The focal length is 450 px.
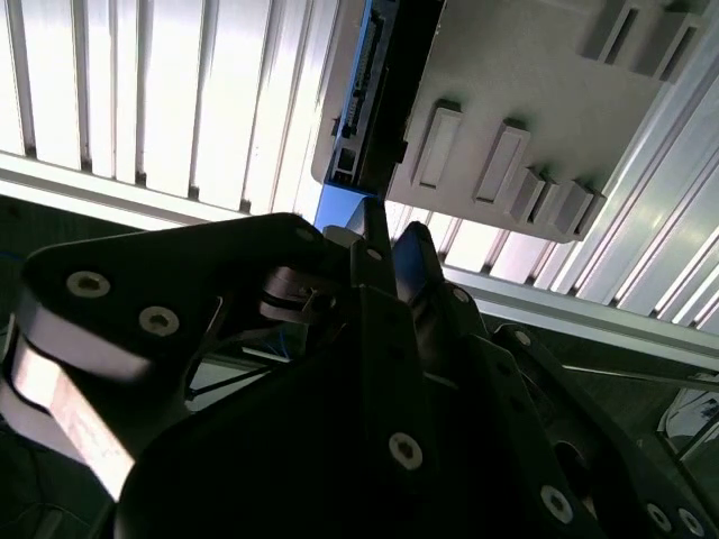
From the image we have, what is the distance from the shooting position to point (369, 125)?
0.512ft

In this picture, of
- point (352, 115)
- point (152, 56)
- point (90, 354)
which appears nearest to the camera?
point (90, 354)

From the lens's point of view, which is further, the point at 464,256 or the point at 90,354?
the point at 464,256

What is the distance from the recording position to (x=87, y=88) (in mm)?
301

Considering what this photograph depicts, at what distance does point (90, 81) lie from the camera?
11.69 inches

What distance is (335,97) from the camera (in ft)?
0.956

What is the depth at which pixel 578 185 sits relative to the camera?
0.309 metres

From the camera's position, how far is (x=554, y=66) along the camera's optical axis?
277mm

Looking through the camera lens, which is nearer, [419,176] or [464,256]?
[419,176]

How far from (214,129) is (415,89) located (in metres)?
0.206

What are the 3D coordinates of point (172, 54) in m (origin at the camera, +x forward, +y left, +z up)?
(0.286, 0.121, 0.138)

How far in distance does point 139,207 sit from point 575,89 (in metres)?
0.324

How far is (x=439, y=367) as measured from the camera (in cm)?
10.5

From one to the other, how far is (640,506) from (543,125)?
0.871 ft

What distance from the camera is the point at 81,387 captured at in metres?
0.068

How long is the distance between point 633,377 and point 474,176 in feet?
4.764

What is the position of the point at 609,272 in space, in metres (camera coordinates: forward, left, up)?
(0.362, -0.206, -0.004)

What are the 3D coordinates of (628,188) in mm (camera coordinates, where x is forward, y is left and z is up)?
(324, -198, 58)

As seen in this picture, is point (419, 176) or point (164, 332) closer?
point (164, 332)

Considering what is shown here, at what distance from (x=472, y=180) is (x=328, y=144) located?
0.104m

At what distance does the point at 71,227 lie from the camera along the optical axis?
51.93 inches

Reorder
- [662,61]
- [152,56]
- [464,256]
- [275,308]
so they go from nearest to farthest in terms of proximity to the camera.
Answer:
[275,308]
[662,61]
[152,56]
[464,256]
